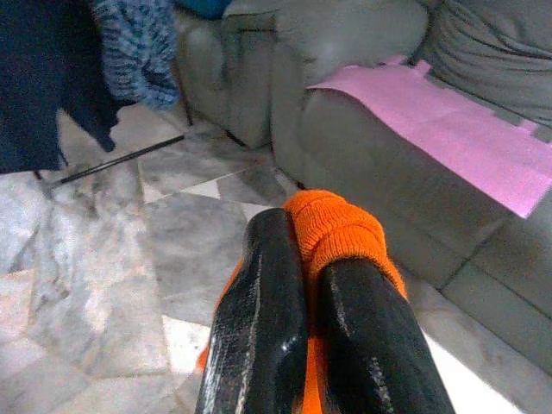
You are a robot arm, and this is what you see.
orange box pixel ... Orange box not found
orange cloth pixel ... (335, 229)
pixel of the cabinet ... Not in frame
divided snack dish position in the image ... No divided snack dish in view
